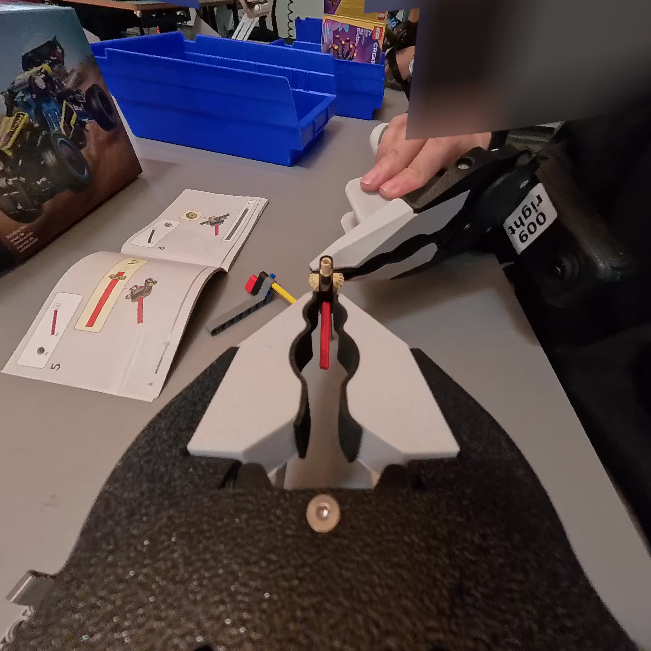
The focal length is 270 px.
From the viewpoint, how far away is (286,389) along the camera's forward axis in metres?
0.080

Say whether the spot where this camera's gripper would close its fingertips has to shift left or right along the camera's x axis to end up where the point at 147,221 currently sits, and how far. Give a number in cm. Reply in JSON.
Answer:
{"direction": "left", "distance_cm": 19.2}

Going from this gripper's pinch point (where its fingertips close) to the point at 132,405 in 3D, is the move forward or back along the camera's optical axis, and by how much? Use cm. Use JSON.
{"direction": "forward", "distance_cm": 1.9}

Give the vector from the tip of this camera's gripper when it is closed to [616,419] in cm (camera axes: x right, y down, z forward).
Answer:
(20.2, 8.0, 3.7)

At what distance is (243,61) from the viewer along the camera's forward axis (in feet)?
1.570

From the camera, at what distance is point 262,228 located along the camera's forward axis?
30.3 centimetres

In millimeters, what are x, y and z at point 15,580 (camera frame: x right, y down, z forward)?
(-136, 112, 120)

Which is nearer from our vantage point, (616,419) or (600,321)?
(616,419)

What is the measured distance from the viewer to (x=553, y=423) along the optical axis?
0.606 ft

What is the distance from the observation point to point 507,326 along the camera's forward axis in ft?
0.781

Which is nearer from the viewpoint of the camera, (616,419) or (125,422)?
(125,422)

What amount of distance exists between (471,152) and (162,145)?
1.531 feet

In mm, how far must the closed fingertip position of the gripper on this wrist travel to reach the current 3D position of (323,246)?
155

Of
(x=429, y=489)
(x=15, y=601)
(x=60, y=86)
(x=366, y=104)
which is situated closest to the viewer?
(x=429, y=489)

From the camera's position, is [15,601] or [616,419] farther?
[616,419]

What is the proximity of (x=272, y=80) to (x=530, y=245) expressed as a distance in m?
0.337

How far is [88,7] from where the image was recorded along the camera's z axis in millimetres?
2080

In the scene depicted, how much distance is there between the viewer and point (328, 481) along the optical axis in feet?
0.504

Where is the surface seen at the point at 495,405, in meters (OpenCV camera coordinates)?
(0.118, 0.056, 0.190)

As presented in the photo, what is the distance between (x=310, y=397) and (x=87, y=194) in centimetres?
32.0

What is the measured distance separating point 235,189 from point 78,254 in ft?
0.612

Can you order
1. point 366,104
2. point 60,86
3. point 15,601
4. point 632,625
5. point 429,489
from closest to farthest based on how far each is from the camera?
point 429,489, point 15,601, point 632,625, point 60,86, point 366,104

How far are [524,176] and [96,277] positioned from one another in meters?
0.309

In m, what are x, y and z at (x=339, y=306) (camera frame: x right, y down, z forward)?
(0.006, -0.009, 0.122)

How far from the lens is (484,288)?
26.7 cm

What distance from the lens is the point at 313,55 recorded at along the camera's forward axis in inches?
17.81

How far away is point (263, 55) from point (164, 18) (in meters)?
3.222
